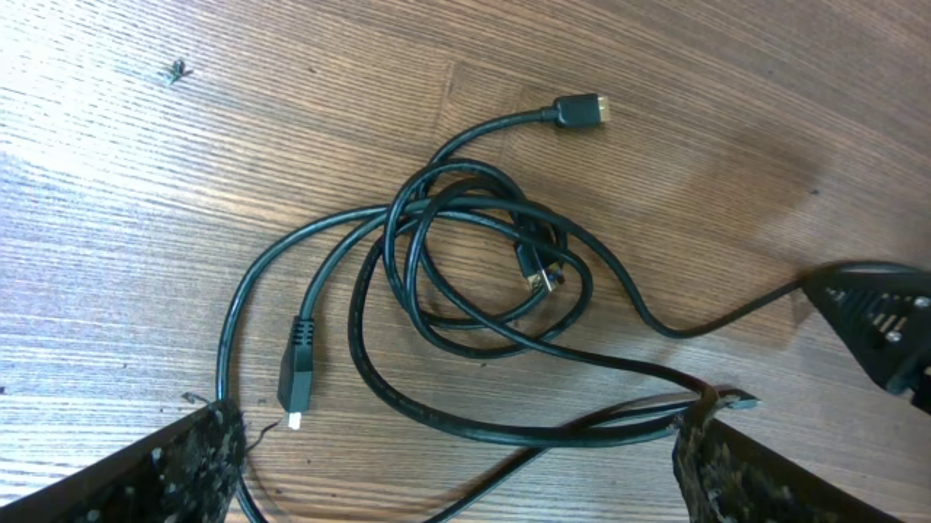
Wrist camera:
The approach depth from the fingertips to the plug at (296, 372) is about 103mm.
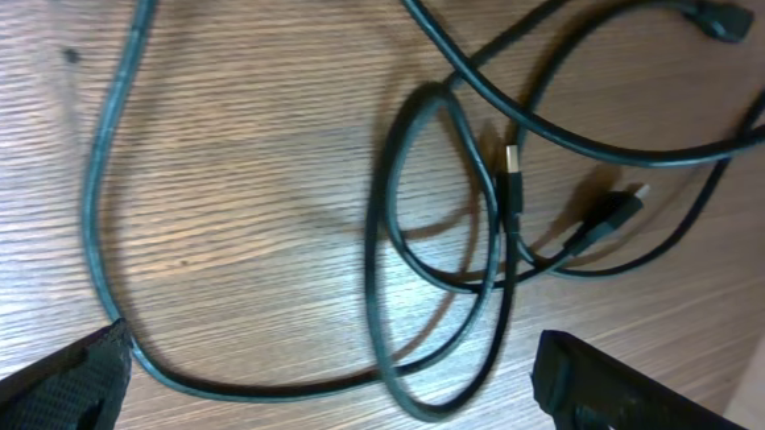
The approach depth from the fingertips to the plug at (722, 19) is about 153mm.
